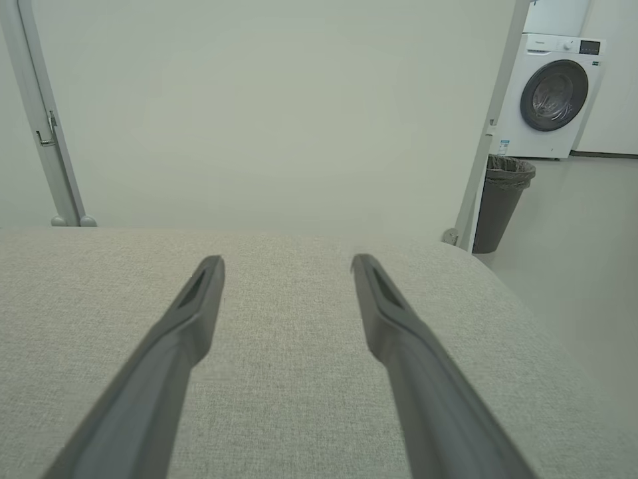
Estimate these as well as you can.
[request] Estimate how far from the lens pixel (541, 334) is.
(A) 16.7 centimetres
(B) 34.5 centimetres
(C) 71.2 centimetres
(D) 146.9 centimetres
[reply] B
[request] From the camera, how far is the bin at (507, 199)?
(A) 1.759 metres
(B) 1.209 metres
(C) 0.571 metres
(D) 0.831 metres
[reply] B
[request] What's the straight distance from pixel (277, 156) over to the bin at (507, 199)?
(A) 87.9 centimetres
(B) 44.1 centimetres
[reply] A
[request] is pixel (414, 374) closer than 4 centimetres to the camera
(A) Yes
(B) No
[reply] B
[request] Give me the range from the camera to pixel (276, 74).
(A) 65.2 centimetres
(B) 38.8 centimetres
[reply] A
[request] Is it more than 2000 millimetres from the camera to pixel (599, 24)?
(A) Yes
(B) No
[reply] A
